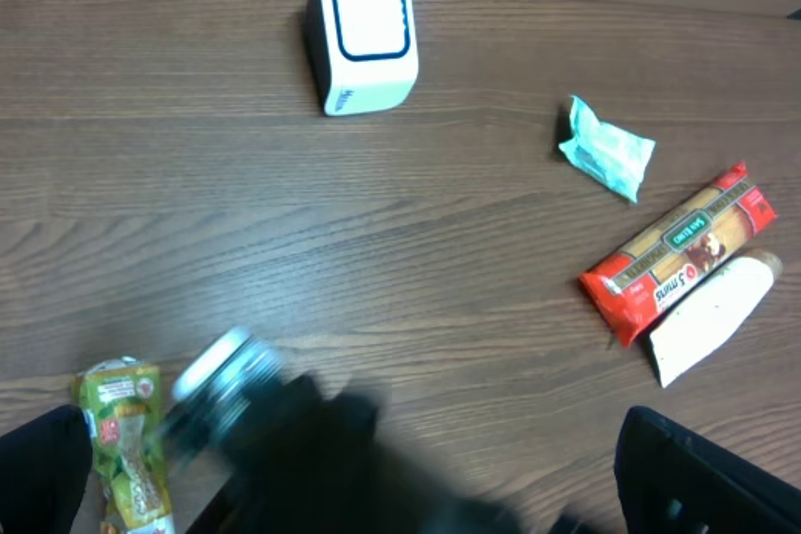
<question>Planning a pinch grasp on the white tube: how wide is it?</question>
<answer>64 millimetres</answer>
<question>What is the distance between the crinkled green packet at pixel (x=605, y=150) and the white tube at pixel (x=707, y=317), measured point to point?</question>
<answer>219 millimetres</answer>
<question>So how far away from us is the white tube in this picture?</question>
<answer>557 millimetres</answer>
